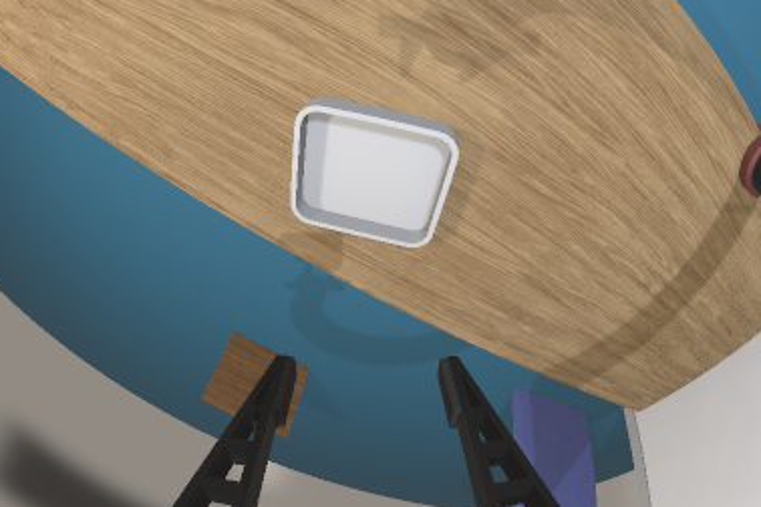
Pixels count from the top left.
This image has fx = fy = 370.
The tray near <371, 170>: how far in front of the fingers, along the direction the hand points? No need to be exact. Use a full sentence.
Measured along the approach axis, the fingertips are short of the tray near <371, 170> by 0.32 m.
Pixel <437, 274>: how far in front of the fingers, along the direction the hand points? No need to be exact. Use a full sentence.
Measured along the approach axis, the fingertips are short of pixel <437, 274> by 0.36 m.
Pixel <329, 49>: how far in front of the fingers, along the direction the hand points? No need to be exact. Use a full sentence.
Measured along the approach axis, the fingertips are short of pixel <329, 49> by 0.29 m.
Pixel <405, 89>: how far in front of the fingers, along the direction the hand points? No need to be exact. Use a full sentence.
Measured along the approach axis, the fingertips are short of pixel <405, 89> by 0.29 m.
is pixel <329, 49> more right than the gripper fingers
No.
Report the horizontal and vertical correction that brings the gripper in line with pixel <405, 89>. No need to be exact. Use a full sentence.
Getting the TCP in line with pixel <405, 89> takes 0.04 m to the right and 0.09 m up.
